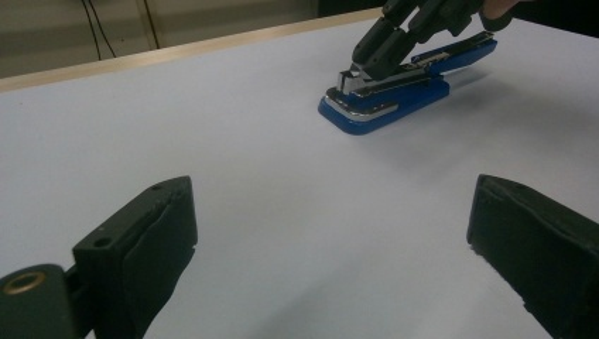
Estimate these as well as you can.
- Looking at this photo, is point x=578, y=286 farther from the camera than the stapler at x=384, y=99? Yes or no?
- No.
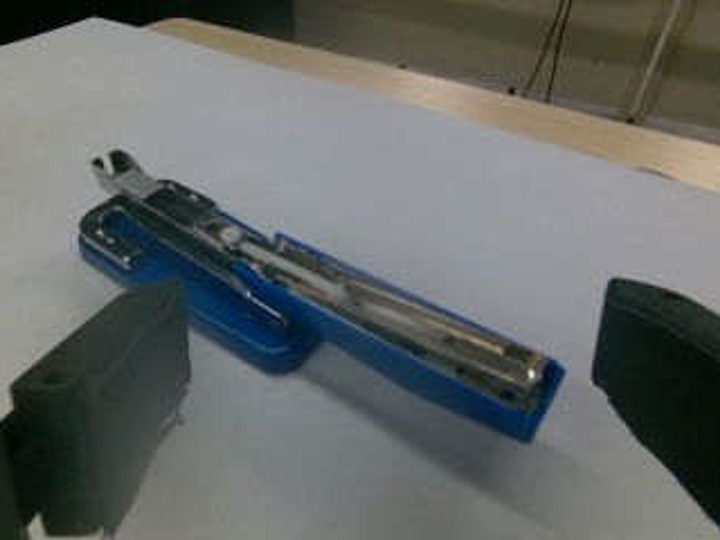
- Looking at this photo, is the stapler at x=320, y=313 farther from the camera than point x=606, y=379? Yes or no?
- Yes.
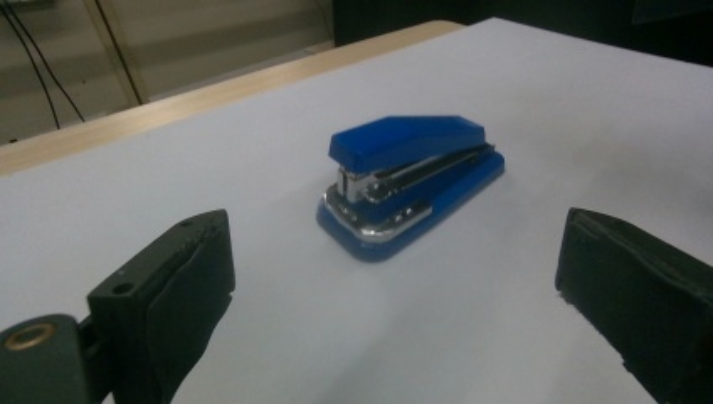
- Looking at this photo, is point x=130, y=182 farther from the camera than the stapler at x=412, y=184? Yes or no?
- Yes.
